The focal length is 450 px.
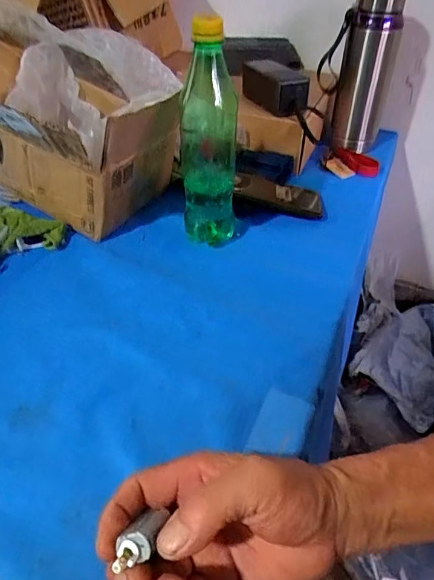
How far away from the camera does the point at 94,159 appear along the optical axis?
47.9 cm

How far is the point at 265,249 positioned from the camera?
0.555m

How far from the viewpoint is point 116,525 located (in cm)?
25.0

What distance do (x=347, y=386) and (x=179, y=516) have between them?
2.674ft

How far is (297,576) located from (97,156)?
0.413 metres

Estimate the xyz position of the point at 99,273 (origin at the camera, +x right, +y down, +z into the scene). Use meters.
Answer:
(-0.133, -0.019, 0.509)

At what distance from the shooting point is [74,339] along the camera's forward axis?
436 millimetres

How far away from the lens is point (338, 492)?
26.9 cm

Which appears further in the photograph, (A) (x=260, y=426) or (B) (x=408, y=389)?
(B) (x=408, y=389)

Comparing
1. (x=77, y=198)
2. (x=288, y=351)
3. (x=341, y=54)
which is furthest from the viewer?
(x=341, y=54)

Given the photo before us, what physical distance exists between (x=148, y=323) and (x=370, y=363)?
68.3 centimetres

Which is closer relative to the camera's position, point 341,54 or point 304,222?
point 304,222

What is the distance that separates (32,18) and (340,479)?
0.588 m

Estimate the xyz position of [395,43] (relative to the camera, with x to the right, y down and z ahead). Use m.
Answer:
(0.265, -0.366, 0.658)

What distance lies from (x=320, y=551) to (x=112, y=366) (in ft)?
0.749

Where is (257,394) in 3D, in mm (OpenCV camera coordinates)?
(36, 91, 392)

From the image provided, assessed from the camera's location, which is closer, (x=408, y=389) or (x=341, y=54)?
(x=341, y=54)

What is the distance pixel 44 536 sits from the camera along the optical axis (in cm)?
30.2

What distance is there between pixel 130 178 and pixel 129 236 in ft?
0.227

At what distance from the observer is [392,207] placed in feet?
2.938

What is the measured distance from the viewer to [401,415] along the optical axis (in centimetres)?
95.7

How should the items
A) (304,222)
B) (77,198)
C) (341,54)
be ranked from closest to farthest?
(77,198), (304,222), (341,54)

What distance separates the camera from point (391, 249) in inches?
37.80
